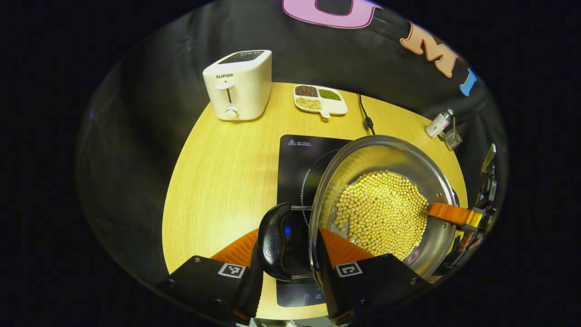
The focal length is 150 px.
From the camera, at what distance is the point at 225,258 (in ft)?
0.25

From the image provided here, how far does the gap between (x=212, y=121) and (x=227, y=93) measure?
0.11 metres

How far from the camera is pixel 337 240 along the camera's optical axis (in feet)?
0.35

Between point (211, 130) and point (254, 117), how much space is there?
0.11 m

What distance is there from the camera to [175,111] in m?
0.34

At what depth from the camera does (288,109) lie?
34.9cm

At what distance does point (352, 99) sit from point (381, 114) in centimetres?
11.5

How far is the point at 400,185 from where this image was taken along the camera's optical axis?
0.675 feet

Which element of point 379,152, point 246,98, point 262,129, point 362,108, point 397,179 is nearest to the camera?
point 379,152

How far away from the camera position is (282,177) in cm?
20.6

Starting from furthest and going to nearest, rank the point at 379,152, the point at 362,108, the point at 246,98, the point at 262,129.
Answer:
the point at 362,108 > the point at 262,129 > the point at 246,98 > the point at 379,152

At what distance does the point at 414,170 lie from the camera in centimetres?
19.2

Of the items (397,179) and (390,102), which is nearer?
(397,179)

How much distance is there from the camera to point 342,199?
0.19 metres

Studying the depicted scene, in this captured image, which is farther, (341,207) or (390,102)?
(390,102)

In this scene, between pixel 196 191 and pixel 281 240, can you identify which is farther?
pixel 196 191

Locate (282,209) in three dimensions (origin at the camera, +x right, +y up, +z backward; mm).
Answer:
(-8, -43, -123)

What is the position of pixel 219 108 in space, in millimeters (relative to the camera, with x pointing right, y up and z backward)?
(-160, 146, -269)

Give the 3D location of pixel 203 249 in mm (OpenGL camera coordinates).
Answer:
(-146, -158, -170)

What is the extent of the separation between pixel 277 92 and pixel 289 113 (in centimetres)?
11.9

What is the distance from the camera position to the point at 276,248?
0.10 m

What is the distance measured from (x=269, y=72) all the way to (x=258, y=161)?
26.3 centimetres

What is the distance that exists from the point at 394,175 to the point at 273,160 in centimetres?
22.9
